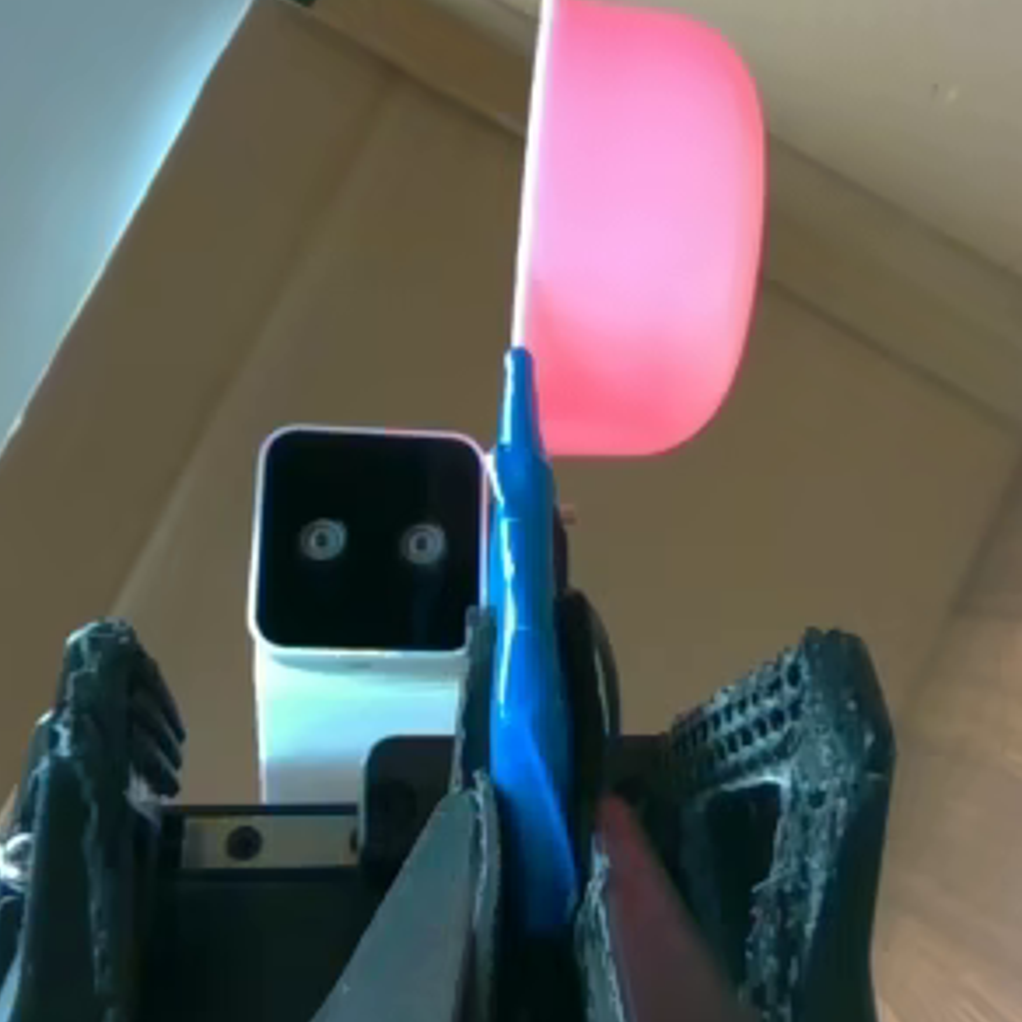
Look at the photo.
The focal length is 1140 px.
Judging from the image, the pink scoop located at (642, 173) is about 2.3 inches long.
The pink scoop located at (642, 173) is approximately 1.3 inches in width.
The image puts the pink scoop located at (642, 173) at a depth of 5.7 inches.
